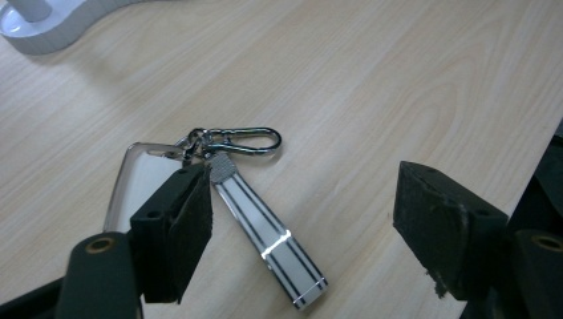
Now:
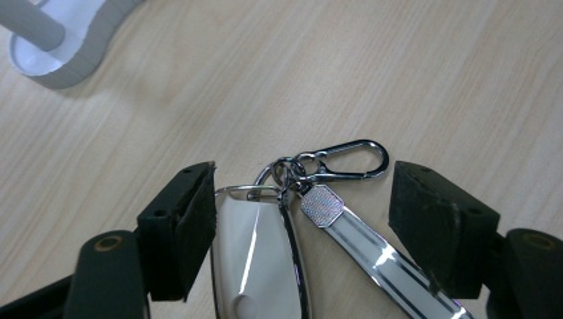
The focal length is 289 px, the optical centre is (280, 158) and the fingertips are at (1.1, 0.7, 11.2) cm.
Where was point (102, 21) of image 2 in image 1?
[86, 11]
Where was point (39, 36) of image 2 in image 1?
[27, 9]
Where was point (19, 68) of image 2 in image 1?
[1, 30]
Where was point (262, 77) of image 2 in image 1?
[202, 74]
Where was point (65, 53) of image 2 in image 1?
[45, 26]
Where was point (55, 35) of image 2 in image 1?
[42, 11]
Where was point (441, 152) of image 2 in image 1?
[326, 146]
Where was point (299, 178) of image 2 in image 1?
[207, 145]
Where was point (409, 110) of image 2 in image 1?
[309, 113]
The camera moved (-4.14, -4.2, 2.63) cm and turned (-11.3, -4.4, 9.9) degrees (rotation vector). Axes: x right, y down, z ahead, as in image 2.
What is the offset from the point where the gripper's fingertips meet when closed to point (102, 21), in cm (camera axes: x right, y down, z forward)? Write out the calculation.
In image 1: (86, 11)
Lens distortion: small
Without the rotation = (86, 11) rotated by (11.3, 4.4, -9.9) degrees = (68, -20)
Disparity in y = -20 - 21 = -41 px
Pixels from centre = -20 - 158 = -178 px
Depth = (focal length × move down - pixels from centre × move ahead) / disparity = (289 × (-4.2) - (-178) × 2.63) / (-41) = (-1213.8 - (-468.14)) / (-41) = -745.66 / (-41) = 18.2 cm
Right of the camera ≈ -11.4 cm
Down from the camera ≈ -8.7 cm
Offset = (right, down, depth) - fingertips = (-11.4, -8.7, 18.2) - (1.1, 0.7, 11.2) = (-12.5, -9.4, 7.0) cm
If I closed now, would that point be between the fingertips? no
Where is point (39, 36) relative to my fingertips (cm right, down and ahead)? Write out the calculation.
In image 1: (27, 9)
Lens distortion: small
Without the rotation = (27, 9) rotated by (11.3, 4.4, -9.9) degrees = (12, -9)
Disparity in y = -9 - 36 = -45 px
Pixels from centre = -9 - 158 = -167 px
Depth = (focal length × move down - pixels from centre × move ahead) / disparity = (289 × (-4.2) - (-167) × 2.63) / (-45) = (-1213.8 - (-439.21)) / (-45) = -774.59 / (-45) = 17.2 cm
Right of the camera ≈ -14.5 cm
Down from the camera ≈ -7.3 cm
Offset = (right, down, depth) - fingertips = (-14.5, -7.3, 17.2) - (1.1, 0.7, 11.2) = (-15.6, -8.0, 6.0) cm
If I closed now, would that point be between the fingertips? no
